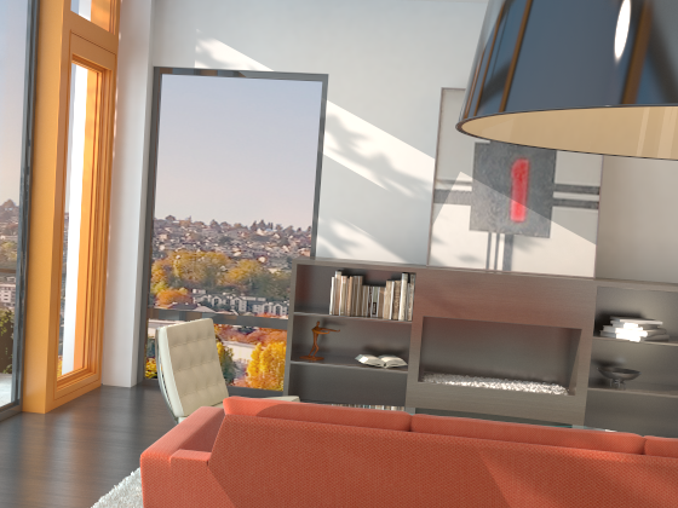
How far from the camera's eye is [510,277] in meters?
7.68

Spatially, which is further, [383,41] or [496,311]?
[383,41]

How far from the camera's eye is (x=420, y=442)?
11.7 ft

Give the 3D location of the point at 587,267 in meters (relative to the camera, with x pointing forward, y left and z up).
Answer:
(7.94, -1.79, -0.11)

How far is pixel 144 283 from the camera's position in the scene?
28.4 ft

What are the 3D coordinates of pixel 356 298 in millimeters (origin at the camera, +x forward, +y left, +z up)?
(7890, -126, -325)

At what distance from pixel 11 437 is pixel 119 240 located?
2.40 metres

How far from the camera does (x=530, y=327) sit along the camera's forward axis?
7.69 metres

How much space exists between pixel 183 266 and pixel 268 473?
514 centimetres

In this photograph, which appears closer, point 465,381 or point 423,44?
point 465,381

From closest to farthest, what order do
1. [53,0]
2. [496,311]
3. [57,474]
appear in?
[57,474] → [53,0] → [496,311]

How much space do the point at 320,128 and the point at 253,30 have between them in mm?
921

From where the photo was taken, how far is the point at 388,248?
843 cm

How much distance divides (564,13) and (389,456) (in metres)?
2.96

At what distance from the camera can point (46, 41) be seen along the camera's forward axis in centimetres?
715

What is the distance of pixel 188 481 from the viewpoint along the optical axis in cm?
370

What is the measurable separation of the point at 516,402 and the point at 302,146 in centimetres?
259

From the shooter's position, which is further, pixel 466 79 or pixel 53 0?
pixel 466 79

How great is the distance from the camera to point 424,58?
8.36m

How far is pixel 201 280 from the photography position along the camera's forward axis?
28.4 feet

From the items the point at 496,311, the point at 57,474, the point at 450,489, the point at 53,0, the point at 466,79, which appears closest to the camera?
the point at 450,489

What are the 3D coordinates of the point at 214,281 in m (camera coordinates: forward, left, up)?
(8.64, 1.00, -0.22)

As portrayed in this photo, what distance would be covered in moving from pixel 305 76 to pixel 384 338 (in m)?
2.13
